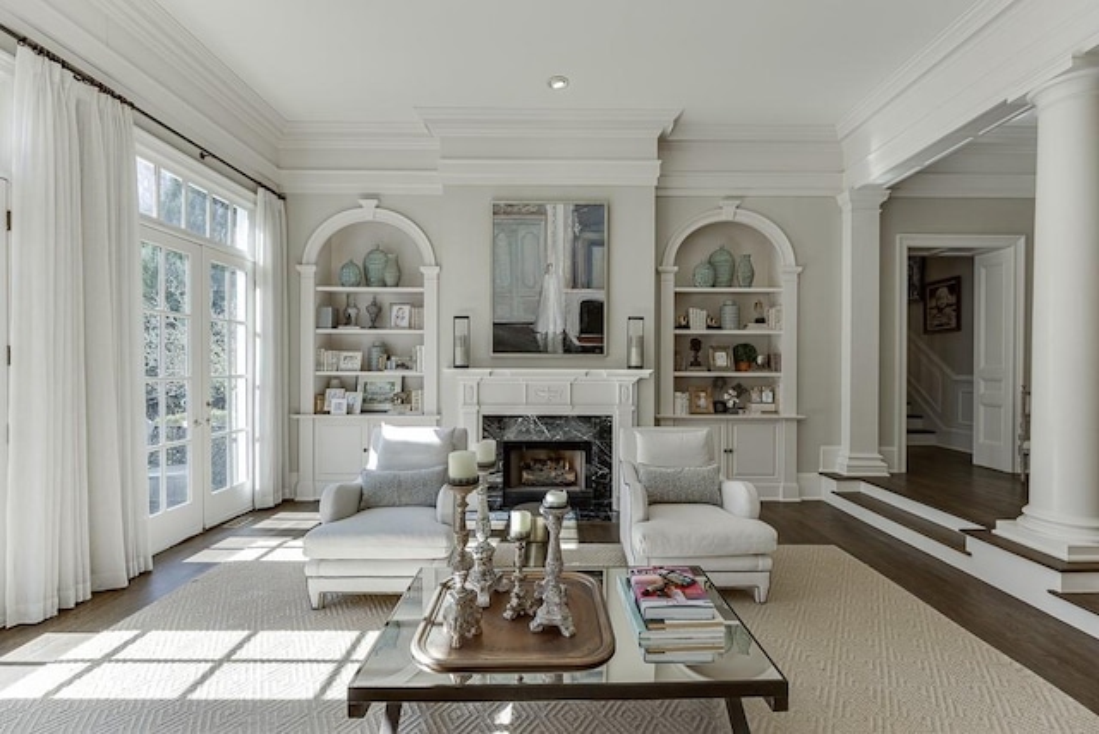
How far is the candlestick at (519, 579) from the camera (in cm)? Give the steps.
Edges: (525, 538), (513, 620)
Actual size ~ 30.7 cm
Size in the image = sqrt((525 - 513)**2 + (620 - 538)**2) = 83 px
Focal length ~ 610 px
Distance = focal length * actual size / size in the image = 610 * 30.7 / 83 = 225.6 cm
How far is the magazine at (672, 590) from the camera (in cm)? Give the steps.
Edges: (632, 594), (708, 594)
Actual size ~ 29.3 cm
Size in the image = 708 - 632 = 76 px
Distance = focal length * actual size / size in the image = 610 * 29.3 / 76 = 235.2 cm
